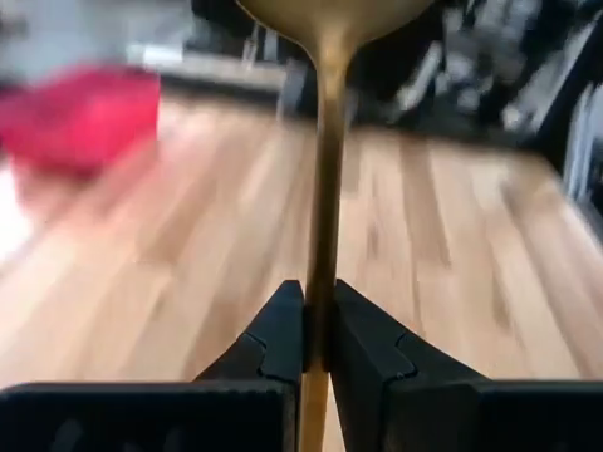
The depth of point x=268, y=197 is 47.7 cm.
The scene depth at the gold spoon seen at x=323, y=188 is 9.4 cm.
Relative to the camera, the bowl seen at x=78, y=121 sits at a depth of 45.2 cm.
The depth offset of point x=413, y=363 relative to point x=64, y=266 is -29.0 cm.
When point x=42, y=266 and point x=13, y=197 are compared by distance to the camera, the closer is point x=42, y=266.
